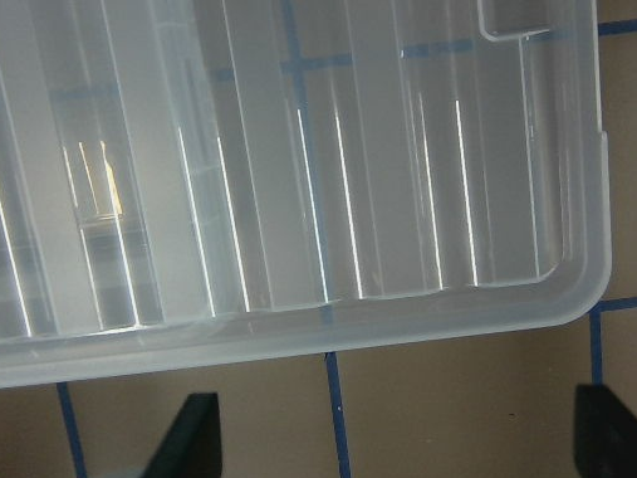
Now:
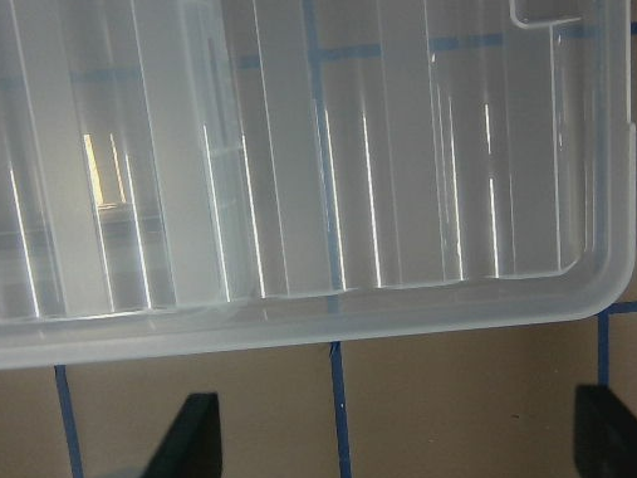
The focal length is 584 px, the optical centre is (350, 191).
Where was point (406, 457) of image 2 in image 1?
[401, 461]
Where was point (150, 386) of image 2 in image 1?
[145, 397]
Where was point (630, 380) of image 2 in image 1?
[622, 380]
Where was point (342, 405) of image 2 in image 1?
[335, 411]
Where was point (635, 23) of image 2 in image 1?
[613, 24]
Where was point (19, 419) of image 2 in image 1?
[20, 432]
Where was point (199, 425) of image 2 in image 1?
on the gripper
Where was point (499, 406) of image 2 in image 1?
[492, 409]
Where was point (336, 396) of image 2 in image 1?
[328, 403]
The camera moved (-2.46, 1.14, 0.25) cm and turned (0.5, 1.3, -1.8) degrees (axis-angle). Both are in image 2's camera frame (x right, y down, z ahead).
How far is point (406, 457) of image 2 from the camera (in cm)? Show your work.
In image 1: (401, 461)
Lens distortion: small
Without the rotation = (401, 461) rotated by (-0.5, -1.3, 1.8) degrees = (379, 468)
Disparity in x = 379 − 406 = -27 px
Pixels from centre = 379 − 350 = 29 px
Depth = (focal length × move right − pixels from centre × move ahead) ÷ disparity = (584 × (-2.46) − 29 × 0.25) ÷ (-27) = (-1436.64 − 7.25) ÷ (-27) = -1443.89 ÷ (-27) = 53.5 cm
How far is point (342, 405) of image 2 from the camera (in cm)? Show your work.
In image 1: (335, 411)
Lens distortion: small
Without the rotation = (335, 411) rotated by (-0.5, -1.3, 1.8) degrees = (315, 416)
Disparity in x = 315 − 342 = -27 px
Pixels from centre = 315 − 350 = -35 px
Depth = (focal length × move right − pixels from centre × move ahead) ÷ disparity = (584 × (-2.46) − (-35) × 0.25) ÷ (-27) = (-1436.64 − (-8.75)) ÷ (-27) = -1427.89 ÷ (-27) = 52.9 cm
